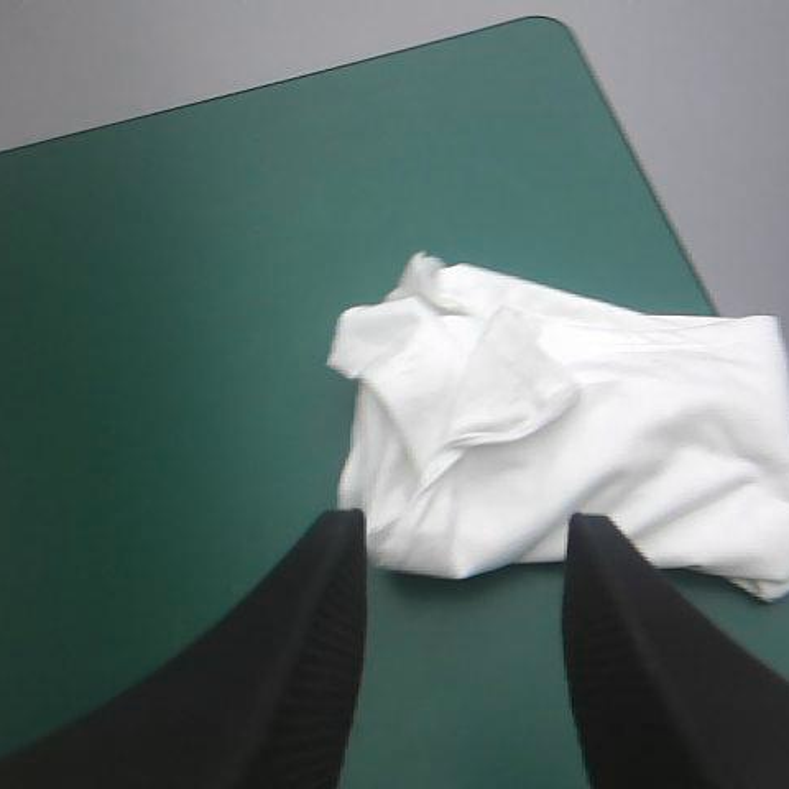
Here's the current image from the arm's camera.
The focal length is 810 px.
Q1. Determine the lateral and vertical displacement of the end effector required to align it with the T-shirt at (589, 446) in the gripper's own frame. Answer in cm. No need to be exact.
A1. The gripper should go 7 cm to the right and 14 cm down.

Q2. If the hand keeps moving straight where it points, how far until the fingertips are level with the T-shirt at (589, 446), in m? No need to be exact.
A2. Around 0.31 m to go.

